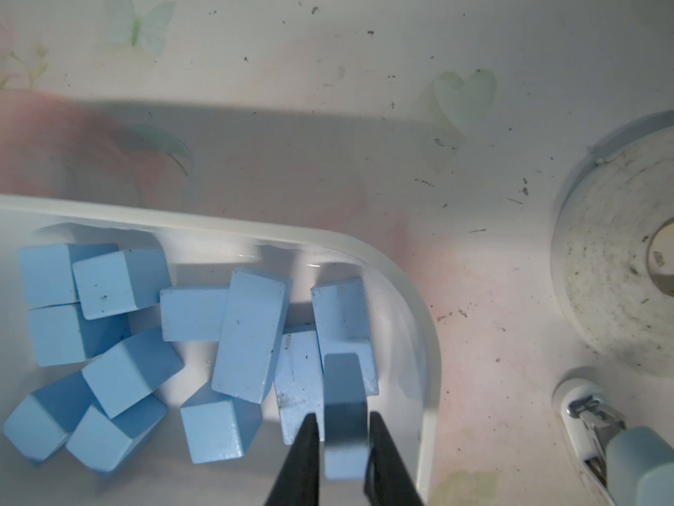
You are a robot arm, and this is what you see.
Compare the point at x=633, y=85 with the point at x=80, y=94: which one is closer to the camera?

The point at x=633, y=85

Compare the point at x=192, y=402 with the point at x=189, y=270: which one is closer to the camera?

The point at x=192, y=402

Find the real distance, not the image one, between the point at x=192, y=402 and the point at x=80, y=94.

190 mm

